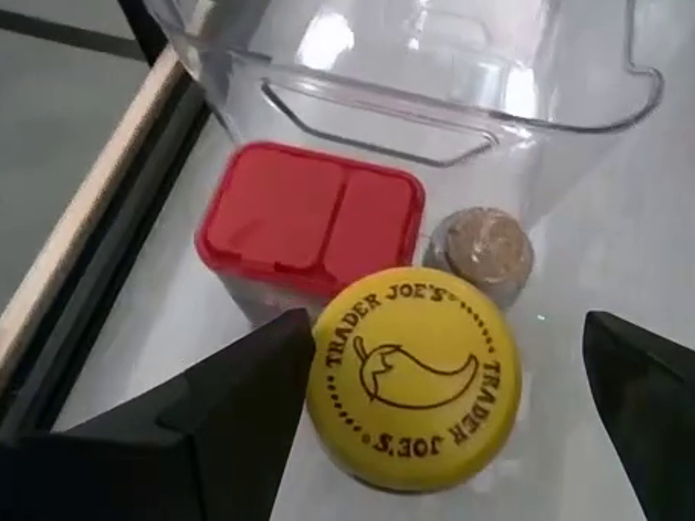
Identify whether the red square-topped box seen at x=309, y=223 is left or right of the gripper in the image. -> left
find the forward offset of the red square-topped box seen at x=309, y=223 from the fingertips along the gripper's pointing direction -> ~4.5cm
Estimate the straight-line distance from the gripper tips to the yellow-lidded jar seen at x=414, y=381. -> ~1.3cm
